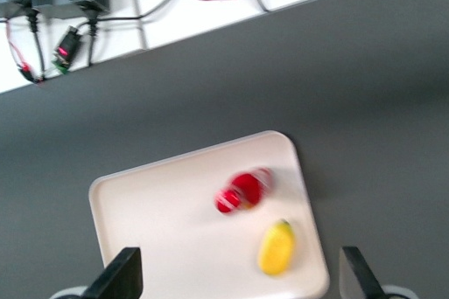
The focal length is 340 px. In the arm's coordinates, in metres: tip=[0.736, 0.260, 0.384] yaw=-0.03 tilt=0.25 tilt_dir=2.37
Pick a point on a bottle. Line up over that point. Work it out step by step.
Bottle: at (248, 189)
Going straight down, the gripper lands at: (299, 180)
Error right in the image ≈ -0.070 m
Error up in the image ≈ -0.007 m
Image right, in the arm's axes = (cos(yaw), sin(yaw)) = (cos(-0.03), sin(-0.03)) = (1.000, -0.030)
Image up, in the arm's axes = (-sin(yaw), cos(yaw)) = (0.030, 1.000)
Move = error right · image right + error up · image up = -0.070 · (1.000, -0.030) + (-0.007) · (0.030, 1.000) = (-0.070, -0.005) m
Goal = tip + move = (0.736, 0.260) + (-0.070, -0.005) = (0.666, 0.255) m
Distance to move = √((-0.070)² + (-0.005)²) = 0.070 m
Lined up to begin with (within 0.02 m)? 0.070 ≥ 0.02, so no
